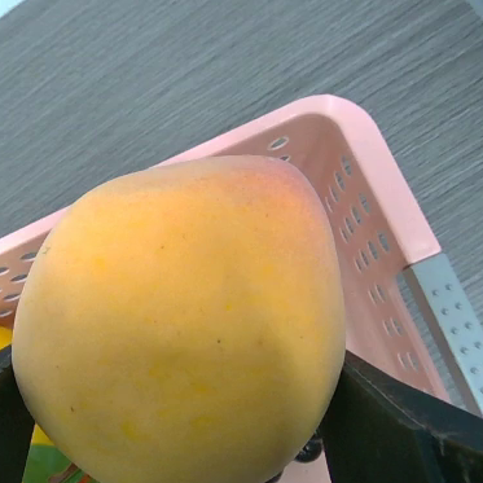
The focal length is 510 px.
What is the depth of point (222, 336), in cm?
9.5
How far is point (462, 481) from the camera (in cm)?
7.0
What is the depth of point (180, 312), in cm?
9.5
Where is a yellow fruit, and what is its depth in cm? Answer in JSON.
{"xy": [180, 339], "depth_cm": 9.5}
